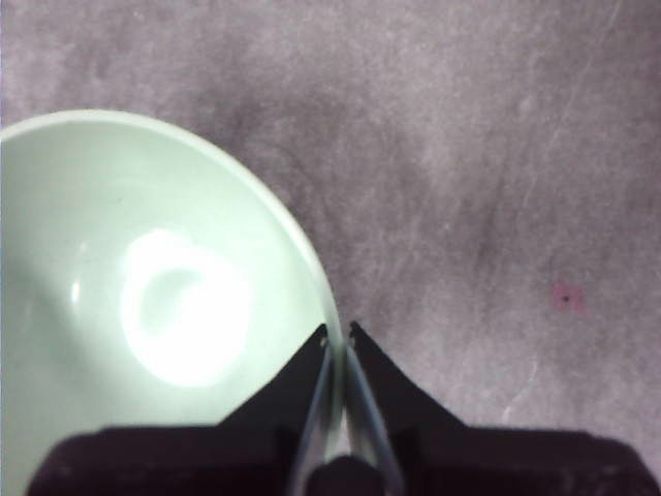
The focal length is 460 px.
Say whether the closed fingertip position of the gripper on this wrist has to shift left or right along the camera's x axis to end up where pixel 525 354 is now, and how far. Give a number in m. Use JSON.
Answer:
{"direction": "right", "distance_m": 0.065}

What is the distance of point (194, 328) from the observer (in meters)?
0.176

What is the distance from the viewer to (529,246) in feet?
0.544

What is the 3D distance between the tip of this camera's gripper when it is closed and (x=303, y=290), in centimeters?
2.2

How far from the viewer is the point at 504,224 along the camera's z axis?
169mm

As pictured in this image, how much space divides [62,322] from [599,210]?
19.1 centimetres

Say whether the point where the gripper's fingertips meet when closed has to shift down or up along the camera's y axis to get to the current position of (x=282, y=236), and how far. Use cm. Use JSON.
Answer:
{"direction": "up", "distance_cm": 2.9}

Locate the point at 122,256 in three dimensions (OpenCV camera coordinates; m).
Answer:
(-0.078, 0.004, 0.169)

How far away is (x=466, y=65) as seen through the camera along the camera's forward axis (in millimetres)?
178

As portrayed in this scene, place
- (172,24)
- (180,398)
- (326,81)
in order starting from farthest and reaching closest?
1. (172,24)
2. (326,81)
3. (180,398)

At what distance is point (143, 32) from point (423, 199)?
0.159m

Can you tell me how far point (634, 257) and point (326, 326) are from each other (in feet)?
0.360

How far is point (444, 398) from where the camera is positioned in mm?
170

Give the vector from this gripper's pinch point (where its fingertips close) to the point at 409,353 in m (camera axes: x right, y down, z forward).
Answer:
(0.027, 0.014, 0.041)

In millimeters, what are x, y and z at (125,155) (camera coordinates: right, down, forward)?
(-64, -27, 140)

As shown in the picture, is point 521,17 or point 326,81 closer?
point 521,17

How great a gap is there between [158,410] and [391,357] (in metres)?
0.087

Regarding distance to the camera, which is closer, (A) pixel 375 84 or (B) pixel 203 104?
(A) pixel 375 84

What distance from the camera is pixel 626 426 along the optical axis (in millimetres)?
152

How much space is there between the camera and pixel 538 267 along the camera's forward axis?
164 millimetres

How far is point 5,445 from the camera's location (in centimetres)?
14.3

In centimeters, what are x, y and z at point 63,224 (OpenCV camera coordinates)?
(-9.1, -0.7, 15.6)

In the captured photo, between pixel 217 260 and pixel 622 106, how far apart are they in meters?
0.152

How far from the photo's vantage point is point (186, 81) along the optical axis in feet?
0.704

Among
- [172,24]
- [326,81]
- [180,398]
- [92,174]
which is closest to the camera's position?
[92,174]

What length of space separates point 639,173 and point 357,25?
0.393ft

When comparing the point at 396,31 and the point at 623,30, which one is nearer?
the point at 623,30
